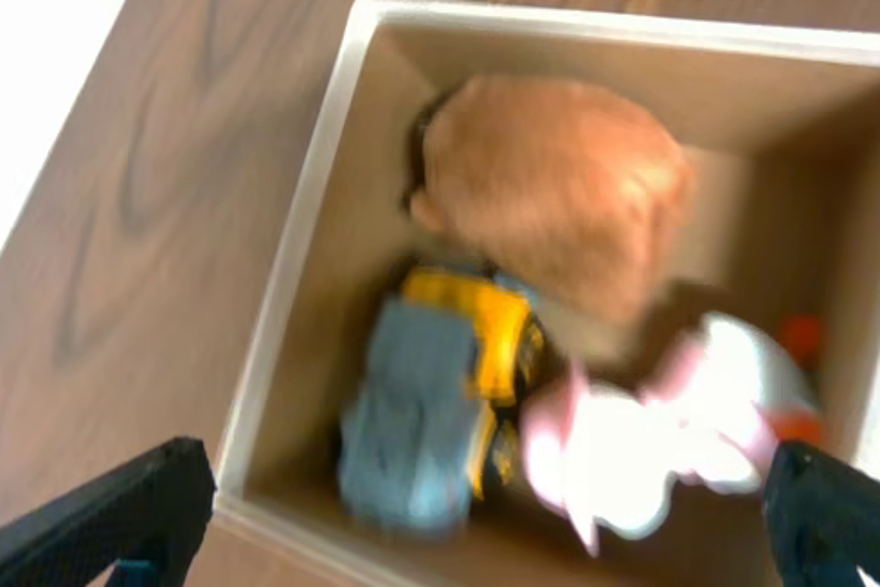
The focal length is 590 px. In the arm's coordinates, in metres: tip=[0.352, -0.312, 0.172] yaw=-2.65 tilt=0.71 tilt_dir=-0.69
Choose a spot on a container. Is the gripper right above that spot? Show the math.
Container: pixel (810, 112)
Spot straight below the gripper: (580, 421)
Gap right in the image ≈ 0.084 m
Gap up in the image ≈ 0.107 m
Image right, in the arm's axes = (cos(yaw), sin(yaw)) = (cos(-2.65), sin(-2.65)) = (-0.882, -0.472)
Image up, in the arm's axes = (-sin(yaw), cos(yaw)) = (0.472, -0.882)
Move = gap right × image right + gap up × image up = 0.084 × (-0.882, -0.472) + 0.107 × (0.472, -0.882) = (-0.024, -0.134) m
Goal = tip + move = (0.352, -0.312) + (-0.024, -0.134) = (0.328, -0.446) m
Length of the move = √((-0.024)² + (-0.134)²) = 0.136 m
Lined up (within 0.02 m)? 0.136 ≥ 0.02, so no
